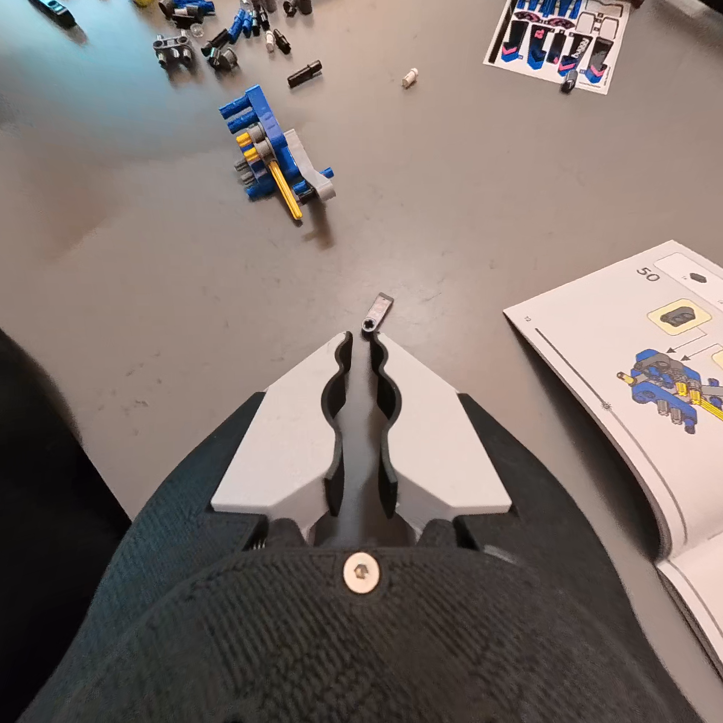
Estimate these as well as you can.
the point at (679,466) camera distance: 12 cm.
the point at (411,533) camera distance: 14 cm.
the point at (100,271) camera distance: 17 cm.
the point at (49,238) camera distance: 17 cm.
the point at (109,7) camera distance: 22 cm.
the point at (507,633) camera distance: 4 cm.
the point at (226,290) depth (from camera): 16 cm.
